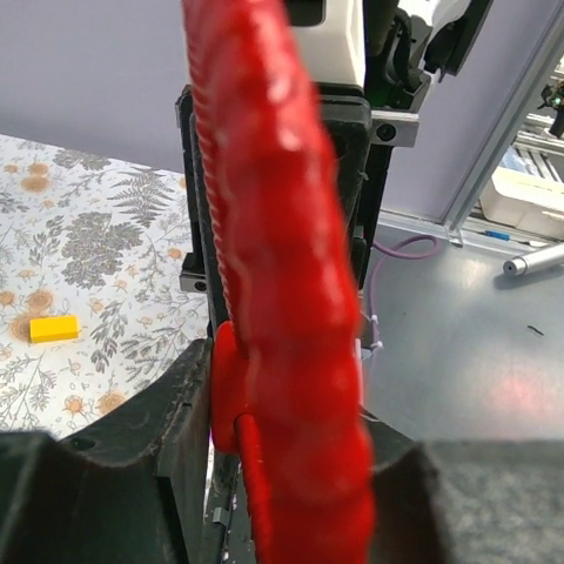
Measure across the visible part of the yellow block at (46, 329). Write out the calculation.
Real span ≈ 5.2 cm
Endpoints: (29, 331), (78, 326)
Span in the image = sqrt((78 - 29)^2 + (331 - 326)^2) = 49 px
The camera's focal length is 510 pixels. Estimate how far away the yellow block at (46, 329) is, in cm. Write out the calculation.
Distance from the camera = focal length * real span / span in the image = 510 * 5.2 / 49 = 54.1 cm
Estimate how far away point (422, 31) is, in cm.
30.0
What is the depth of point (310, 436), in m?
0.062
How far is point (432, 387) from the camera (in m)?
0.612
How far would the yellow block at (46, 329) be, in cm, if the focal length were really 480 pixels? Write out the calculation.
Distance from the camera = focal length * real span / span in the image = 480 * 5.2 / 49 = 50.9 cm
